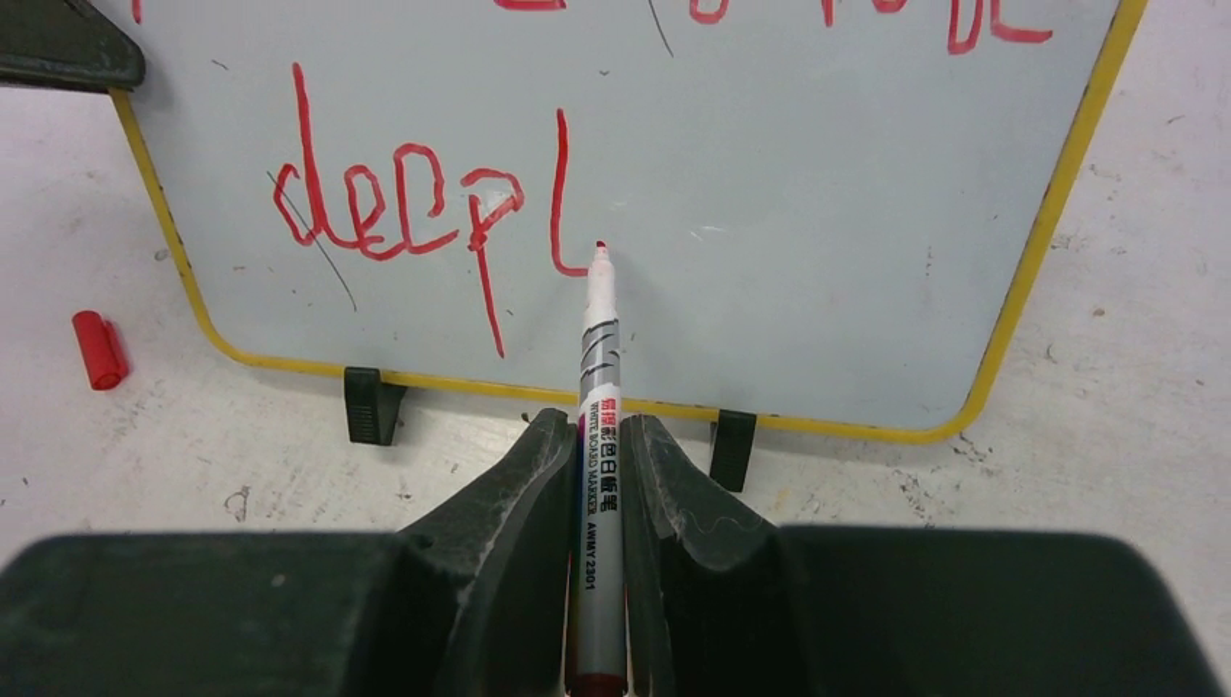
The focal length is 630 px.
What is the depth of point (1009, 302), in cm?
19.0
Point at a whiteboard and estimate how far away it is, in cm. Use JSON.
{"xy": [802, 148], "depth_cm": 18.0}
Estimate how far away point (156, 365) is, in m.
0.292
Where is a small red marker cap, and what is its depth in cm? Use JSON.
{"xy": [96, 330], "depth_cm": 29.1}
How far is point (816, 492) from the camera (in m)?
0.243
